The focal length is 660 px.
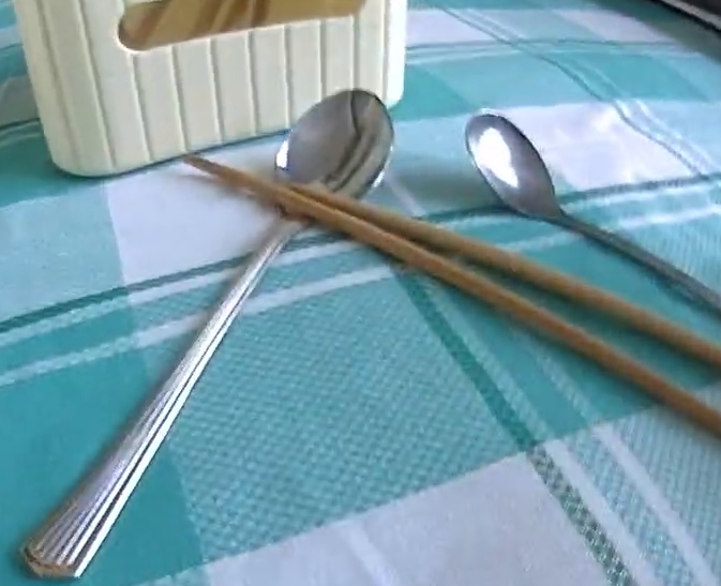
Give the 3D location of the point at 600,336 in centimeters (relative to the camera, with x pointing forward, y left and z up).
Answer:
(18.3, -6.9, -1.0)

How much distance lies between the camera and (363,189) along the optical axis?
0.747ft

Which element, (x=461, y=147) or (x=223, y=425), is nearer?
(x=223, y=425)

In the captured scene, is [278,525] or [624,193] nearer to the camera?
[278,525]

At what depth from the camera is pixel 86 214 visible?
228 mm

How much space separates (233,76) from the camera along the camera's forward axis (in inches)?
9.78

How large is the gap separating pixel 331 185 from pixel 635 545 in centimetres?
14.9

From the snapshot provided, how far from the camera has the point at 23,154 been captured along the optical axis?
26.9 cm

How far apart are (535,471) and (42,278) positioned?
160mm

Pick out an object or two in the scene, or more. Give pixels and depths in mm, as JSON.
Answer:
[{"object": "ridged-handle spoon", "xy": [193, 350], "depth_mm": 171}, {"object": "plain spoon", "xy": [510, 165], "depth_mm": 230}, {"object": "teal checked tablecloth", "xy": [408, 553], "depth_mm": 128}, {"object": "cream ribbed utensil holder", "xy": [211, 8], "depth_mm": 228}]

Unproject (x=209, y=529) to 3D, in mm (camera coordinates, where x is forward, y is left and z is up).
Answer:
(130, 32, -49)

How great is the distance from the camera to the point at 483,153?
0.750 ft

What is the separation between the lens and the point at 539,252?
0.704 ft

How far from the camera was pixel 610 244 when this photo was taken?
0.222 metres

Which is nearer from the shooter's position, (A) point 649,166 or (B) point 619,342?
(B) point 619,342

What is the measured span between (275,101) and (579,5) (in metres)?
0.374

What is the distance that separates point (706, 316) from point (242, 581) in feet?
0.541

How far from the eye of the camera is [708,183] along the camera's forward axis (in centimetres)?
27.1
